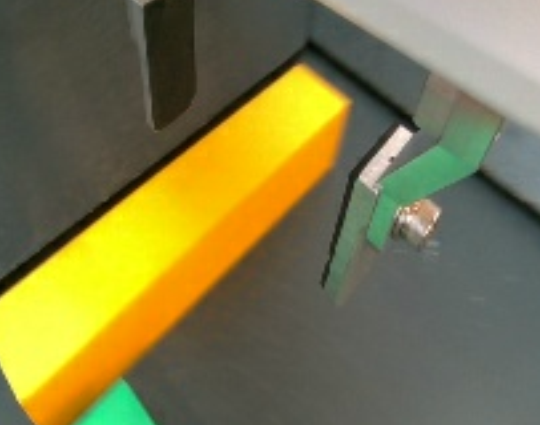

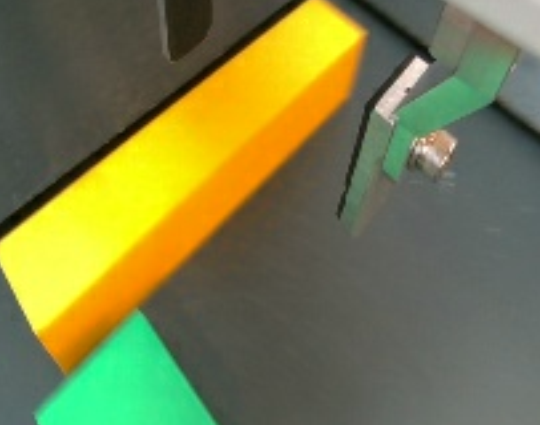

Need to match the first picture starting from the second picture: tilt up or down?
up

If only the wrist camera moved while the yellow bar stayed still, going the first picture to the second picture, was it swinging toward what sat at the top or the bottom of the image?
the bottom

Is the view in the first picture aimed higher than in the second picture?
yes

